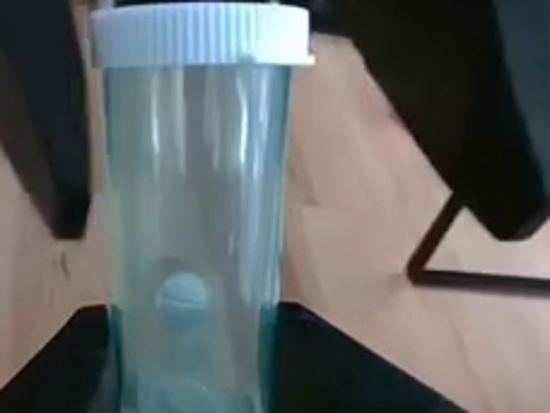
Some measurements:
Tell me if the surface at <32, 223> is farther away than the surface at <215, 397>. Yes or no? yes
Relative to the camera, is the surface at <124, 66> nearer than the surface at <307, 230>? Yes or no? yes
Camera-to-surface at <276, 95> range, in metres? approximately 0.100 m
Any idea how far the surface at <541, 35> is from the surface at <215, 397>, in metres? approximately 0.060 m
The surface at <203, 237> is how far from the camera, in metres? approximately 0.096 m
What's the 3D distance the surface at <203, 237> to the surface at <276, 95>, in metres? approximately 0.020 m
